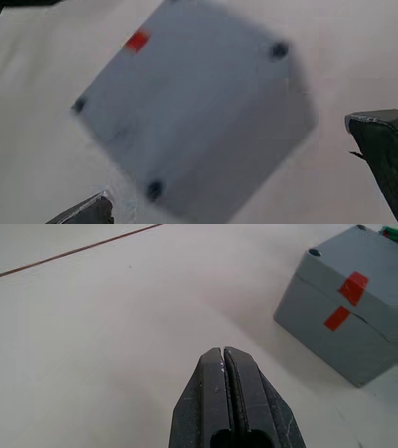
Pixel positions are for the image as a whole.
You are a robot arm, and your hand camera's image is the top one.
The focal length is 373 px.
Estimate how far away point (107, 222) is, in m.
0.101
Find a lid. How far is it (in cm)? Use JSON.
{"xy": [178, 107], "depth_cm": 14.4}
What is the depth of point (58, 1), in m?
0.238
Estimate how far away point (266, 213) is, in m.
0.176
